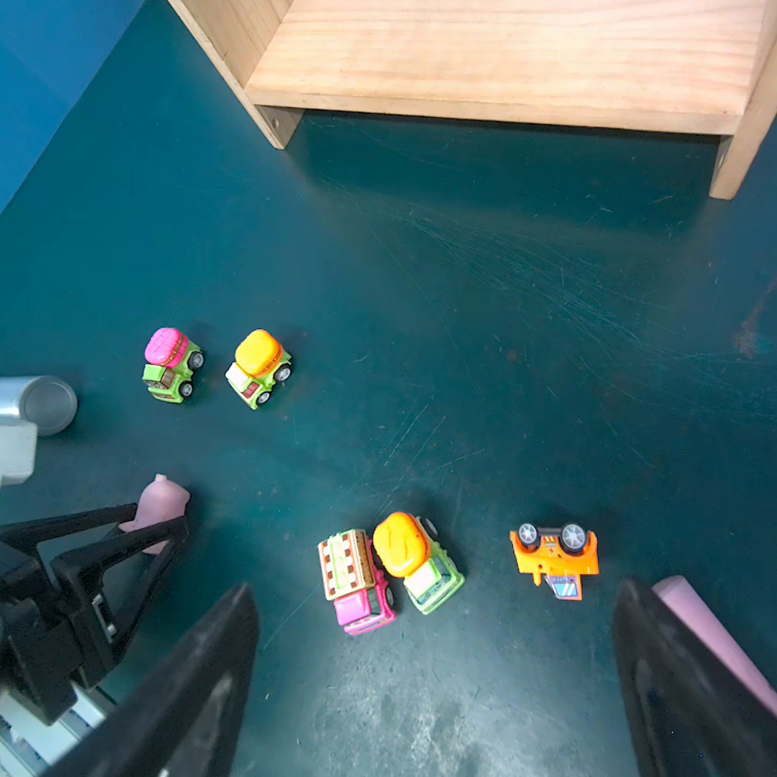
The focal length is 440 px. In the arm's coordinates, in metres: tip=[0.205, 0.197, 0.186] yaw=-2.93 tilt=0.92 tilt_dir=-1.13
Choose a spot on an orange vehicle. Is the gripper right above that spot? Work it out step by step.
Orange vehicle: pixel (556, 554)
Where the gripper would land: (505, 579)
Offset right in the picture ≈ 0.030 m
Offset up in the picture ≈ 0.011 m
Picture right, in the arm's axes = (cos(yaw), sin(yaw)) = (cos(-2.93), sin(-2.93)) = (-0.978, -0.210)
Picture up, in the arm's axes = (-sin(yaw), cos(yaw)) = (0.210, -0.978)
Move = offset right * picture right + offset up * picture up = 0.030 * (-0.978, -0.210) + 0.011 * (0.210, -0.978) = (-0.027, -0.017) m
New position = tip + move = (0.205, 0.197) + (-0.027, -0.017) = (0.178, 0.180) m
Distance to move = sqrt((-0.027)^2 + (-0.017)^2) = 0.032 m
Lined up (within 0.02 m)? 0.032 >= 0.02, so no
